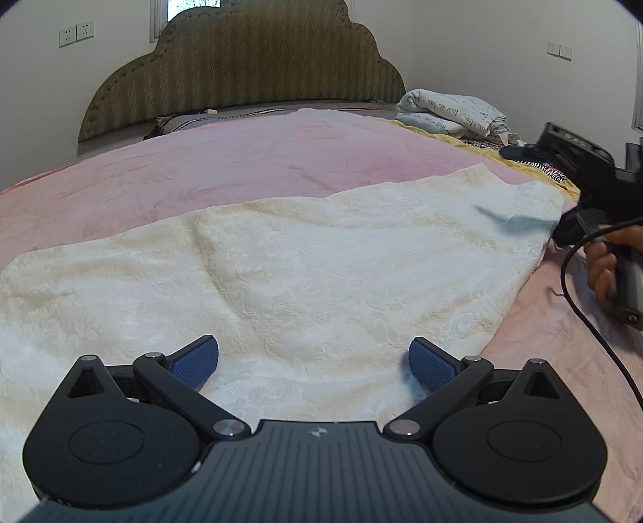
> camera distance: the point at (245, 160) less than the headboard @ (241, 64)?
Yes.
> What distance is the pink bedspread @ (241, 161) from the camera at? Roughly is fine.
16 inches.
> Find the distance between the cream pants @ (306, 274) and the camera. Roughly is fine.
7 inches.
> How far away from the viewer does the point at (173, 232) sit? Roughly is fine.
8 inches.
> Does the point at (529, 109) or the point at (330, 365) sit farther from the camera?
The point at (529, 109).
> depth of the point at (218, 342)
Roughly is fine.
6 inches.
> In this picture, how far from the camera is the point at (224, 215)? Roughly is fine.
9 inches.
